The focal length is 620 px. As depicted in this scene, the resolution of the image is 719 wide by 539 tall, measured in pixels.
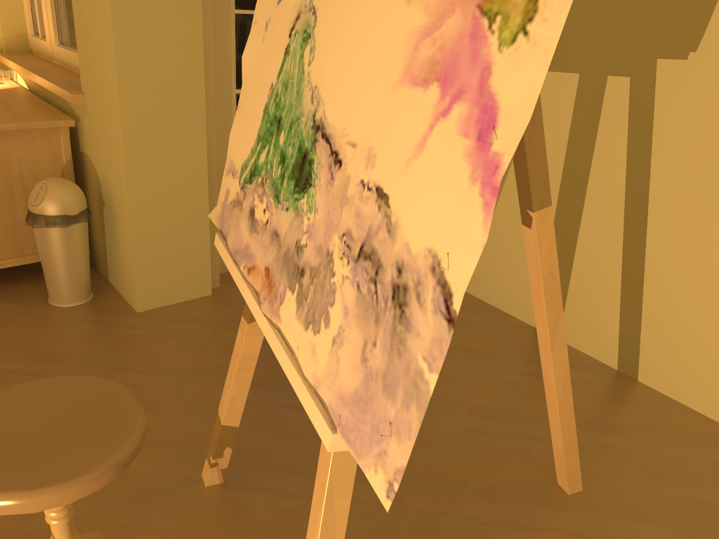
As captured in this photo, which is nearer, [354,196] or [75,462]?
[354,196]

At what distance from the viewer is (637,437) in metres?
2.09

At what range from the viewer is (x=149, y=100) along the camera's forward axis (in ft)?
7.71

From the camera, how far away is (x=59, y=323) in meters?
2.52

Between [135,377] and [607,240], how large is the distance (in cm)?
182

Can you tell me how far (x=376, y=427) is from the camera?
2.57 feet

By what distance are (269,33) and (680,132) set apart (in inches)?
58.2

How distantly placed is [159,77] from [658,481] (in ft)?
7.22

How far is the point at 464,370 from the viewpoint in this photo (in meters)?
2.40

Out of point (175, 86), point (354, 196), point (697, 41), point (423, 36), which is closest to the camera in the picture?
point (423, 36)

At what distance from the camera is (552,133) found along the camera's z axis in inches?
97.9

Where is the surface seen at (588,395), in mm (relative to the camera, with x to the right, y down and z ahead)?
(842, 464, 2295)

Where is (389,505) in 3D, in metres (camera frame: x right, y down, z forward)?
(0.04, 0.28, 0.73)

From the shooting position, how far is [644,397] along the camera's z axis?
2306mm

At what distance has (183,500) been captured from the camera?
170 centimetres

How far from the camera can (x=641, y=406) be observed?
2.25 meters

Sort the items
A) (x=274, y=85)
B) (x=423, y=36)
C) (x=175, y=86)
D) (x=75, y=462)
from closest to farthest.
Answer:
(x=423, y=36) < (x=75, y=462) < (x=274, y=85) < (x=175, y=86)

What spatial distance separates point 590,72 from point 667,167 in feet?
1.50

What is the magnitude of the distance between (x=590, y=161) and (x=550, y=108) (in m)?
0.28

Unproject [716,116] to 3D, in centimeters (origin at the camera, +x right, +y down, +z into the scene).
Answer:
(115, -49, 200)

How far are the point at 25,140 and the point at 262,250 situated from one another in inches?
75.3

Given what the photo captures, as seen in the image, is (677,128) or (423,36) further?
(677,128)

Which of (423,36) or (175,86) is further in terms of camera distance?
(175,86)
